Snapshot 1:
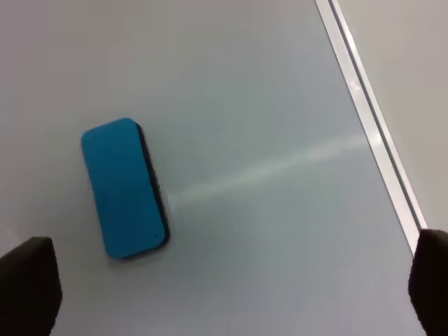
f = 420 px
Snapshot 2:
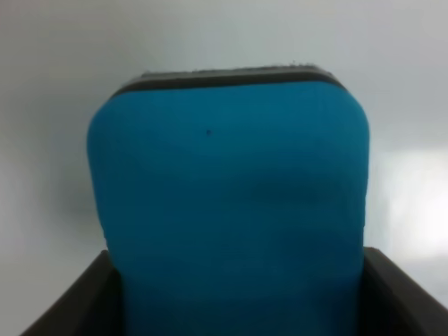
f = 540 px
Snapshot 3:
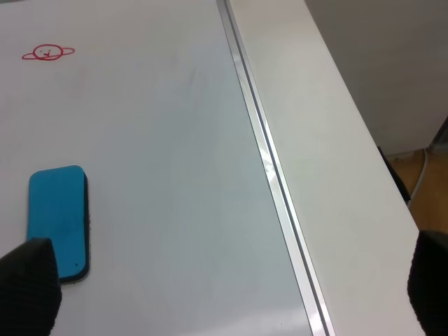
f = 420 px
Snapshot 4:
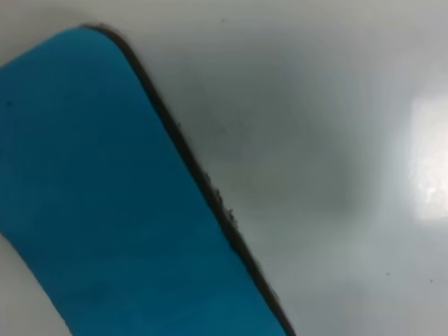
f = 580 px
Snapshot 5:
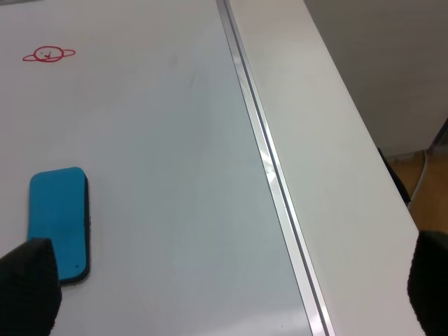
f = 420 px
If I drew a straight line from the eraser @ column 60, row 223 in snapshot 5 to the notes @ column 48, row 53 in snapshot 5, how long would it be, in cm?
29.0 centimetres
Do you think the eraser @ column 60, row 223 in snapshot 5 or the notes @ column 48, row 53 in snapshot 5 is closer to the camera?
the eraser
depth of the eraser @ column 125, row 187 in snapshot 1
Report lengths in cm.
36.8 centimetres
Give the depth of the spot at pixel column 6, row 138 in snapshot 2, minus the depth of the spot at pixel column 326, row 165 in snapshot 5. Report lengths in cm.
-22.0 centimetres
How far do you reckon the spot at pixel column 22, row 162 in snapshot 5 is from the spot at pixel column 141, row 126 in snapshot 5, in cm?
13.3 centimetres
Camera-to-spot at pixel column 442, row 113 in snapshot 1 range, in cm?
33.9 centimetres
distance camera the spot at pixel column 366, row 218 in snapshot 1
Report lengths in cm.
32.9 centimetres
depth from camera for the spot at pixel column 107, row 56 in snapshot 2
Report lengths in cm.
22.3 centimetres
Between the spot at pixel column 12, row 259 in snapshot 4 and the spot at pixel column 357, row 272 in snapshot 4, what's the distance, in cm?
9.9 centimetres
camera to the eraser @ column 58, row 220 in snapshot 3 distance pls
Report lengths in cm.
40.0 centimetres
